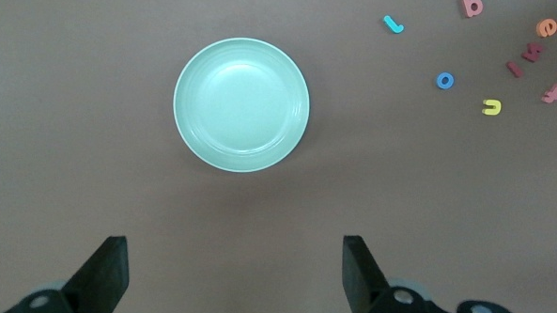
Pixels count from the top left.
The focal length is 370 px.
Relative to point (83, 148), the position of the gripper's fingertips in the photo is lower.
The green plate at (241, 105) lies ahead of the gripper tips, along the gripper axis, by 39 cm.
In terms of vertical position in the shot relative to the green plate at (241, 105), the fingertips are further down.
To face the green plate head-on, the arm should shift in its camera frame up.
